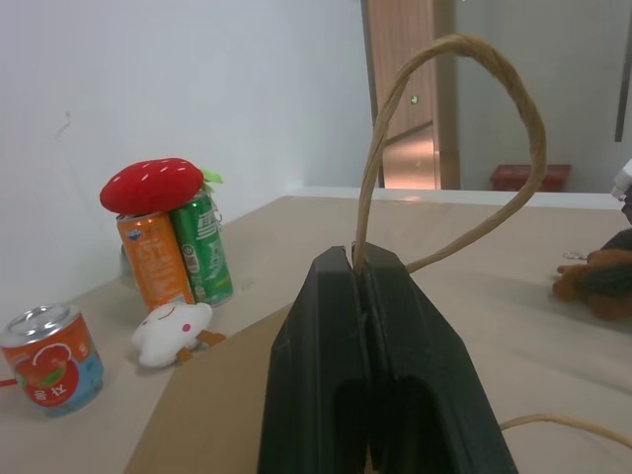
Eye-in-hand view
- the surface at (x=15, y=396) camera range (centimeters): 38.3
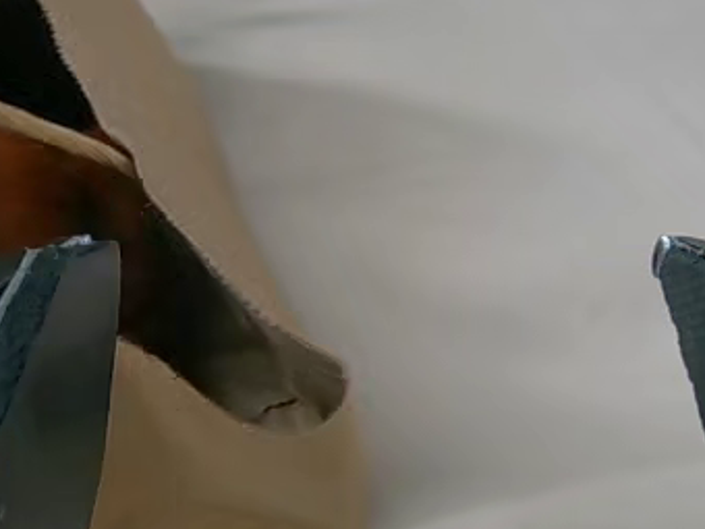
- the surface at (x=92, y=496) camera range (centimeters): 8.6
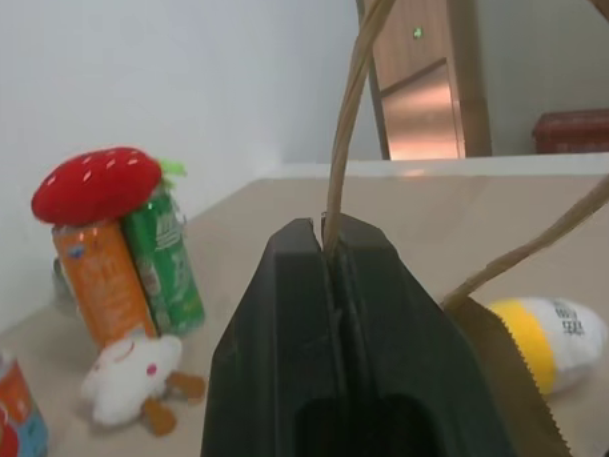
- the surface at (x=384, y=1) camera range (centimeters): 7.7
